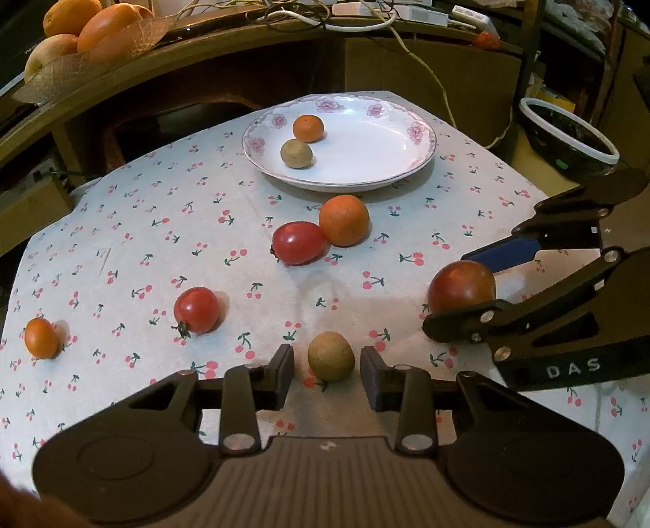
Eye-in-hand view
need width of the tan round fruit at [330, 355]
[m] 0.023 metres
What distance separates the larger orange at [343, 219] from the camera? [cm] 19.5 centimetres
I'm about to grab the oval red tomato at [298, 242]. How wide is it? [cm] 3.5 centimetres
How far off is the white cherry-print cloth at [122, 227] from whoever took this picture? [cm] 24.0 centimetres
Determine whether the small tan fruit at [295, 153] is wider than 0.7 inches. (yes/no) Yes
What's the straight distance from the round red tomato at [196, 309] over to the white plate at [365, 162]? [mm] 200 millimetres
